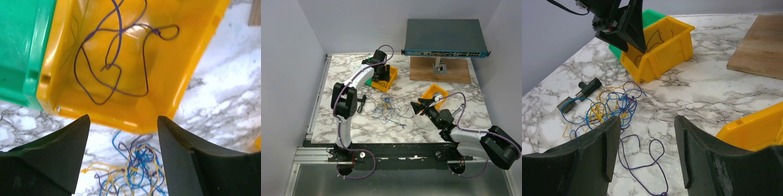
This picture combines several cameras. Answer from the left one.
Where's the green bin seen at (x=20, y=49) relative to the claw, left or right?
Left
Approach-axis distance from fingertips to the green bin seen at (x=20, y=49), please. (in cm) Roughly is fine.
Approx. 8 cm
